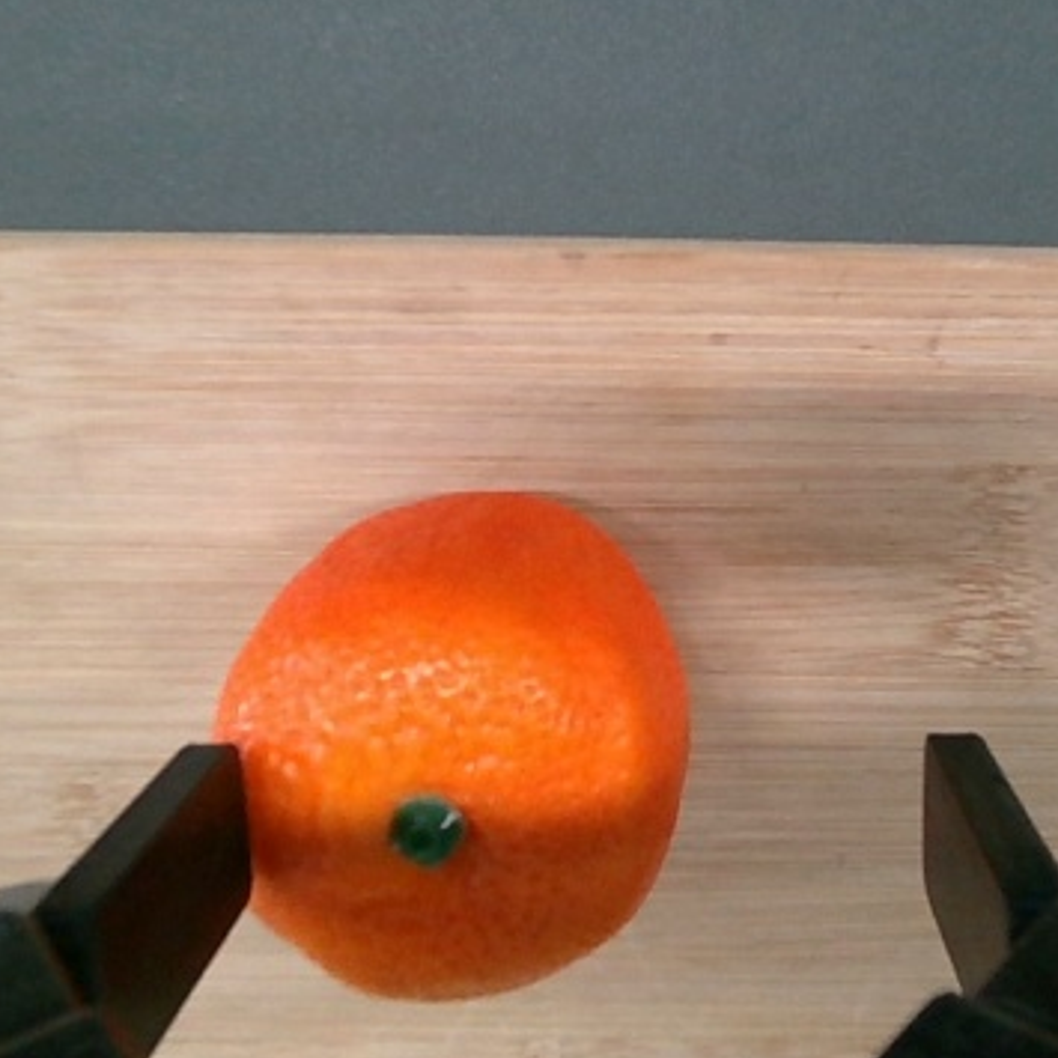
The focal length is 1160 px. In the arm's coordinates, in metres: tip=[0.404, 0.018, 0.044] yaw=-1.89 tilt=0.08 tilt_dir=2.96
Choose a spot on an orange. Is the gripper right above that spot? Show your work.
Orange: at (454, 740)
Where the gripper would land: (592, 813)
Error right in the picture ≈ -0.015 m
Error up in the picture ≈ 0.020 m
Picture right, in the arm's axes = (cos(yaw), sin(yaw)) = (cos(-1.89), sin(-1.89)) = (-0.314, -0.949)
Picture up, in the arm's axes = (-sin(yaw), cos(yaw)) = (0.949, -0.314)
Move = error right × picture right + error up × picture up = -0.015 × (-0.314, -0.949) + 0.020 × (0.949, -0.314) = (0.024, 0.008) m
Target = tip + move = (0.404, 0.018) + (0.024, 0.008) = (0.428, 0.026) m
Distance to move = √(0.024² + 0.008²) = 0.025 m
Lined up (within 0.02 m)? 0.025 ≥ 0.02, so no
